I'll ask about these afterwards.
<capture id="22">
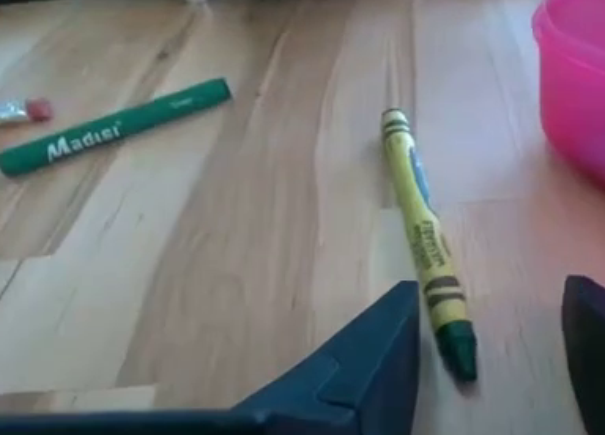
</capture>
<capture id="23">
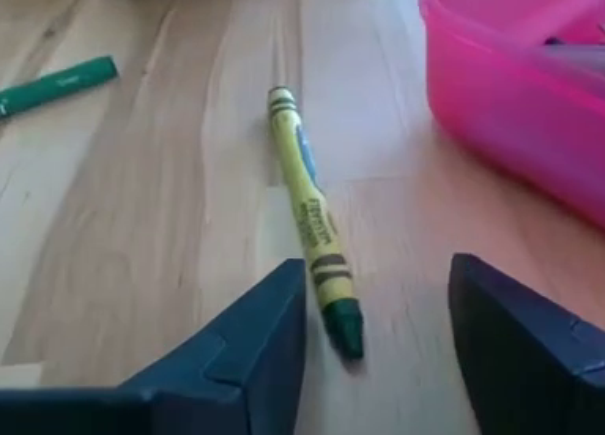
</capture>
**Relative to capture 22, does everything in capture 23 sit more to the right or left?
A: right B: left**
B

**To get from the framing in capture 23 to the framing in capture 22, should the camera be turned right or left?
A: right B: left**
B

